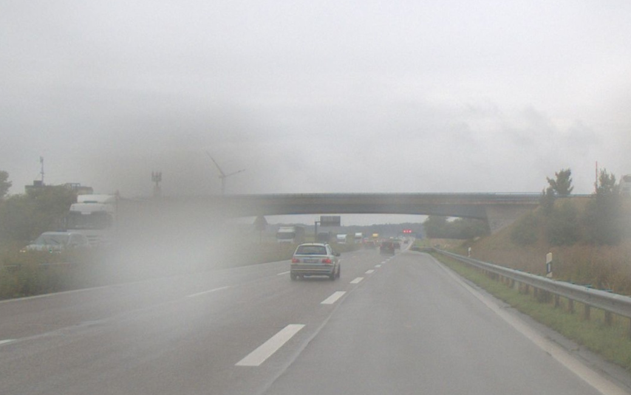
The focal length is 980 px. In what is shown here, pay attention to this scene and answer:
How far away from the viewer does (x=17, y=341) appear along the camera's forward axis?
14.9 meters

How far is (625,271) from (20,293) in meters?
17.6

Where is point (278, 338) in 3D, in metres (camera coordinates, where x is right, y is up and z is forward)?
(-0.58, -2.12, 15.58)

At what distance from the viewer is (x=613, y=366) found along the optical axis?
12.3 m

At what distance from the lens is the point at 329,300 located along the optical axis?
25.9m

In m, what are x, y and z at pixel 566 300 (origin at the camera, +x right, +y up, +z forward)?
(6.06, -2.37, 23.14)

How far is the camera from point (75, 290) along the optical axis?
29.9 metres

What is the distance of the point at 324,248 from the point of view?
122 ft

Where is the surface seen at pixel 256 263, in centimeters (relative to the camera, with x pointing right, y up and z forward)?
(-375, -409, 6401)

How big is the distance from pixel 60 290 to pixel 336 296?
808 centimetres

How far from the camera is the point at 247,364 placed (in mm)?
12301

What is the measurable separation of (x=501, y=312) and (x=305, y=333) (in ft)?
27.4

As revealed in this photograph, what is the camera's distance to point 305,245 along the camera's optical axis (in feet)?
123

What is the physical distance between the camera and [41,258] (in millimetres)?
30032

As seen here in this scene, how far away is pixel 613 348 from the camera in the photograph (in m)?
13.6

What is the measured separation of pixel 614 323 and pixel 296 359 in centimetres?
685

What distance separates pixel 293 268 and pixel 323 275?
1.18 m
